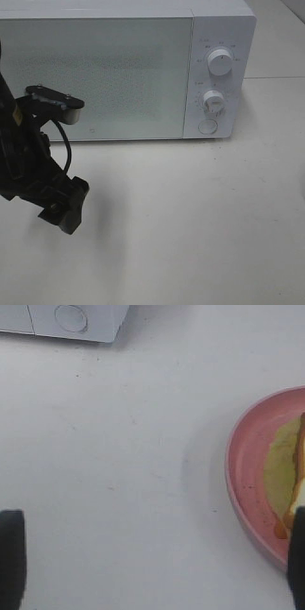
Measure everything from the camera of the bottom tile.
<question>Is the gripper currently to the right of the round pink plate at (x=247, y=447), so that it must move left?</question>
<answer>no</answer>
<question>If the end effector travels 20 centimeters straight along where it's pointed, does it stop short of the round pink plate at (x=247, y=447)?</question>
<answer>yes</answer>
